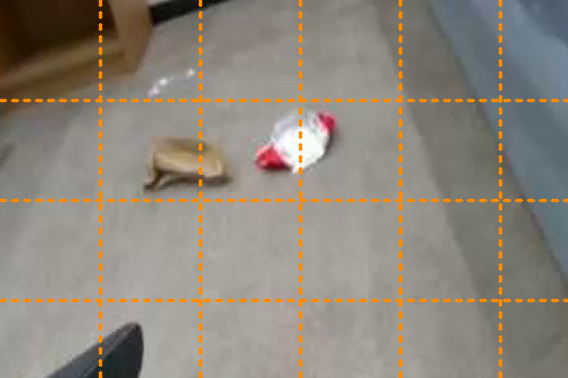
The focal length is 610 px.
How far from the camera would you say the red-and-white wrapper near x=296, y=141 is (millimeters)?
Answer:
Estimated at 1112 mm.
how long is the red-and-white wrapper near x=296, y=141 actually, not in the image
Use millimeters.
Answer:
Roughly 116 mm.
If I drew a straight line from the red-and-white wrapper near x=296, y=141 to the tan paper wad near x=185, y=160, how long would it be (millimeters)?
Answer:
The distance is about 212 mm.
